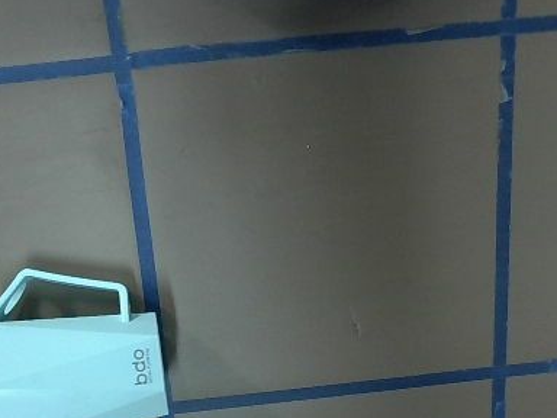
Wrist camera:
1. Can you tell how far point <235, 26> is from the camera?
~41.6 centimeters
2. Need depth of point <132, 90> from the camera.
~41.5 centimeters
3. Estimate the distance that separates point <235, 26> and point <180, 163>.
~9.0 centimeters
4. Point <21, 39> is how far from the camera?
~39.9 centimeters
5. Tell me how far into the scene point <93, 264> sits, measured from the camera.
~43.5 centimeters
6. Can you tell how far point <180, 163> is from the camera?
~42.9 centimeters
